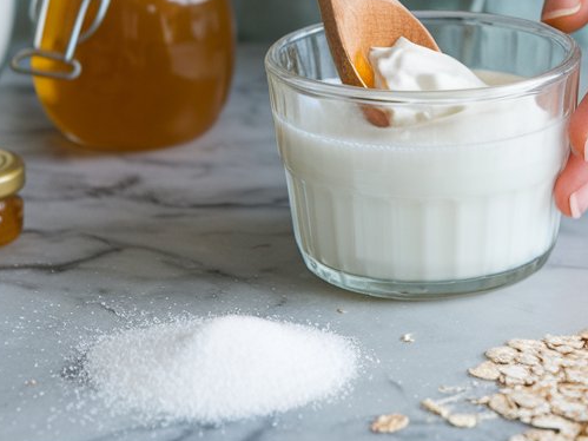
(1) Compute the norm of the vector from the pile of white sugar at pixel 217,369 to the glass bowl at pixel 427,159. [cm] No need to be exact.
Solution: Roughly 9 centimeters.
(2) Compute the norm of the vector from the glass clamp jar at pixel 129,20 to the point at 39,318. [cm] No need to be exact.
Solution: Roughly 14 centimeters.
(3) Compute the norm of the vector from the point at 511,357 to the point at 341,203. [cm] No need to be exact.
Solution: Roughly 7 centimeters.
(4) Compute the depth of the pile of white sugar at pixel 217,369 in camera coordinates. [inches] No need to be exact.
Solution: Roughly 26 inches.
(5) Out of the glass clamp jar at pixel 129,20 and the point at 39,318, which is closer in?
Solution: The point at 39,318.
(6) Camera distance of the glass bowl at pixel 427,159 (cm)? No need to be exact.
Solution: Roughly 70 centimeters.
